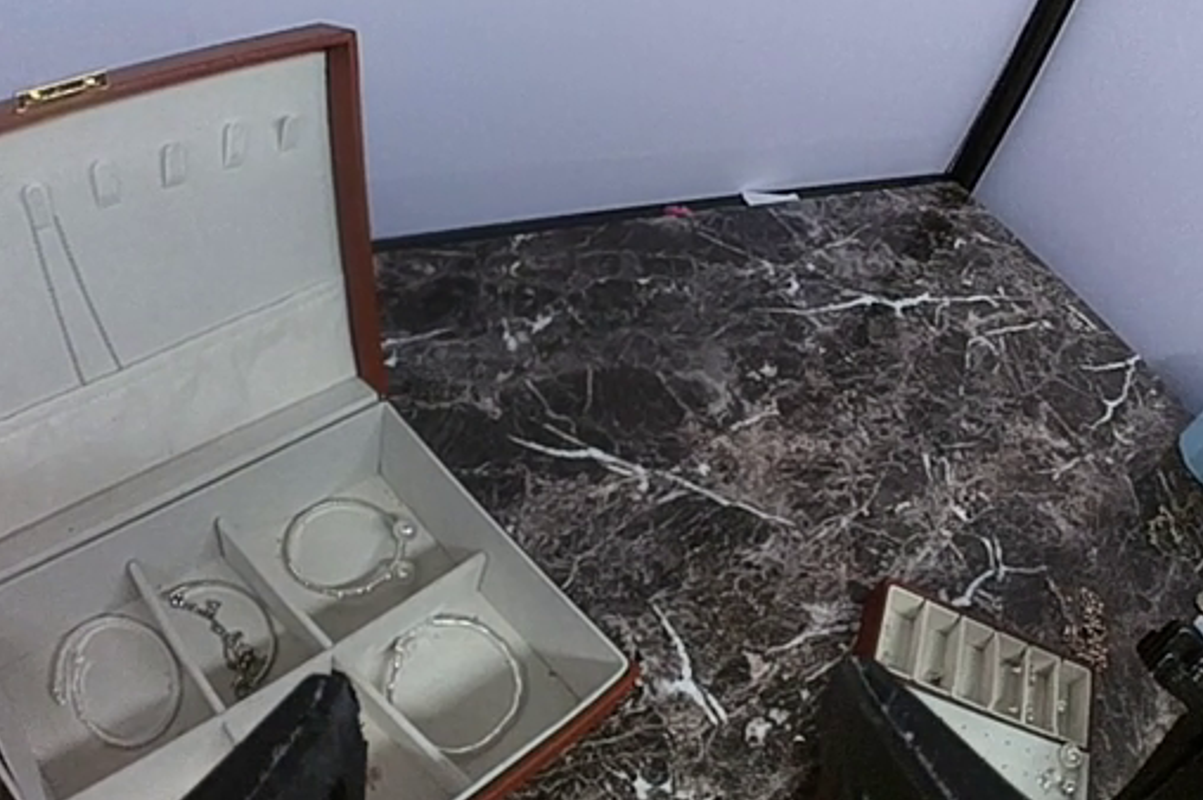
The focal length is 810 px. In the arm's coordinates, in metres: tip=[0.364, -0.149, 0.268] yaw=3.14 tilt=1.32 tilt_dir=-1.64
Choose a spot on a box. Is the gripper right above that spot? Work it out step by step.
Box: pixel (131, 455)
Spot straight below the gripper: below the picture
Gap right in the picture ≈ -0.148 m
Gap up in the picture ≈ 0.151 m
Picture right, in the arm's axes = (cos(yaw), sin(yaw)) = (cos(3.14), sin(3.14)) = (-1.000, 0.002)
Picture up, in the arm's axes = (-sin(yaw), cos(yaw)) = (-0.002, -1.000)
Move = gap right × picture right + gap up × picture up = -0.148 × (-1.000, 0.002) + 0.151 × (-0.002, -1.000) = (0.148, -0.151) m
Target = tip + move = (0.364, -0.149) + (0.148, -0.151) = (0.512, -0.300) m
Distance to move = √(0.148² + (-0.151)²) = 0.211 m
Lined up (within 0.02 m)? 0.211 ≥ 0.02, so no
